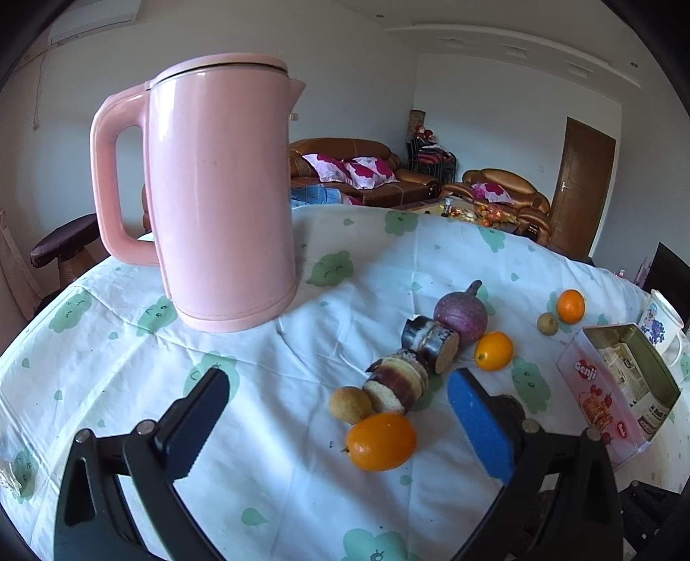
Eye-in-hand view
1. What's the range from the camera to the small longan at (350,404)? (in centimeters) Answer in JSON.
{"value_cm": 15.2}
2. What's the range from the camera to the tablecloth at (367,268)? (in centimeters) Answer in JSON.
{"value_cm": 30.7}
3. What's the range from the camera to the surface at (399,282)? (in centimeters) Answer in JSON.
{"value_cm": 30.0}
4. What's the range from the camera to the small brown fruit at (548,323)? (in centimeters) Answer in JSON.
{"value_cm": 23.2}
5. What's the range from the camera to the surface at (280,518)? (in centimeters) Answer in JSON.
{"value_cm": 10.2}
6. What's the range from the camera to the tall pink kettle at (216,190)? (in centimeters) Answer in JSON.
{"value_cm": 16.8}
